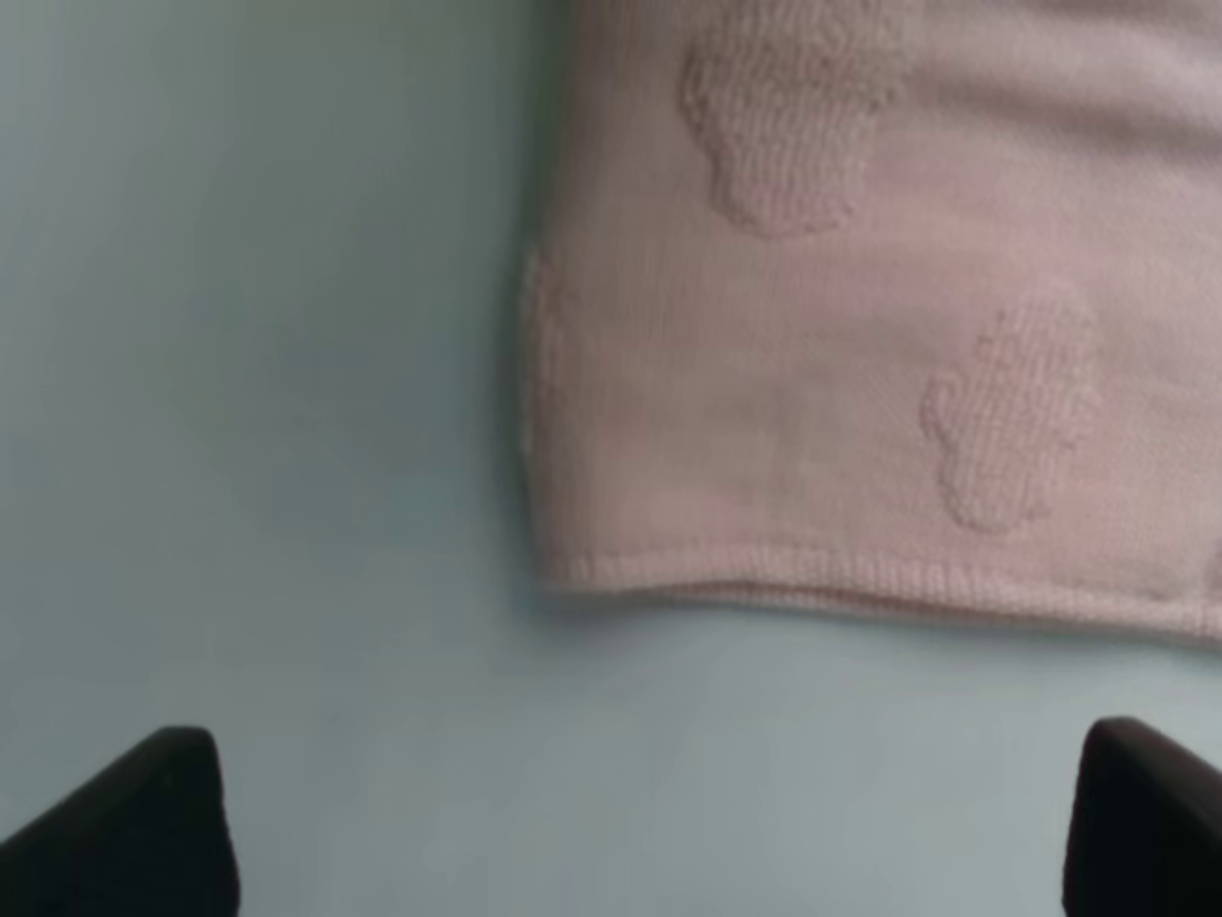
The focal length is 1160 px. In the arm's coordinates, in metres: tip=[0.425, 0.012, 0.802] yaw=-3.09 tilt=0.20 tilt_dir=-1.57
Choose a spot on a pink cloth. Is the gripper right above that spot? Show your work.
Pink cloth: pixel (875, 310)
Spot straight below the gripper: (615, 589)
Gap right in the image ≈ 0.039 m
Gap up in the image ≈ 0.041 m
Image right, in the arm's axes = (cos(yaw), sin(yaw)) = (cos(-3.09), sin(-3.09)) = (-0.999, -0.052)
Image up, in the arm's axes = (-sin(yaw), cos(yaw)) = (0.052, -0.999)
Move = gap right · image right + gap up · image up = 0.039 · (-0.999, -0.052) + 0.041 · (0.052, -0.999) = (-0.037, -0.043) m
Goal = tip + move = (0.425, 0.012) + (-0.037, -0.043) = (0.388, -0.031) m
Distance to move = √((-0.037)² + (-0.043)²) = 0.057 m
Lined up (within 0.02 m)? 0.057 ≥ 0.02, so no
